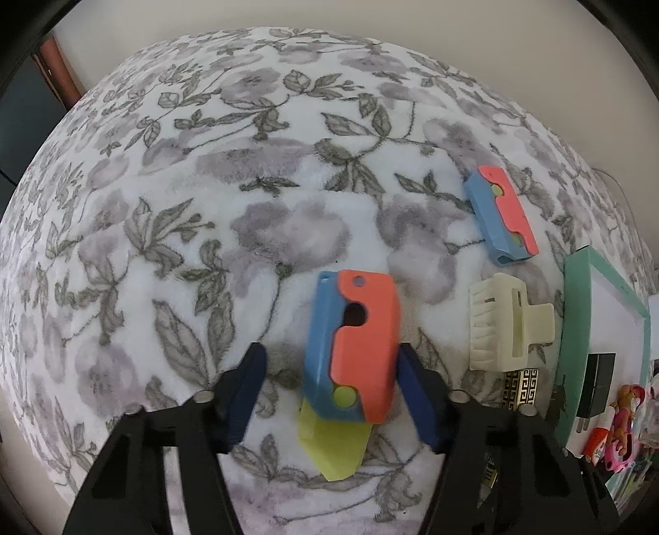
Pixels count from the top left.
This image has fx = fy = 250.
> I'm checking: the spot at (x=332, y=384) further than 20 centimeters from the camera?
No
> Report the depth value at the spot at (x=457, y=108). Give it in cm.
18.1
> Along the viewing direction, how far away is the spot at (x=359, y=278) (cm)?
10.9
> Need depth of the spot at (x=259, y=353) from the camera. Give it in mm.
102
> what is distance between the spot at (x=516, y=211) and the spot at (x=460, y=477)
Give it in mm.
162
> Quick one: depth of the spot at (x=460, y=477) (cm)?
4.1
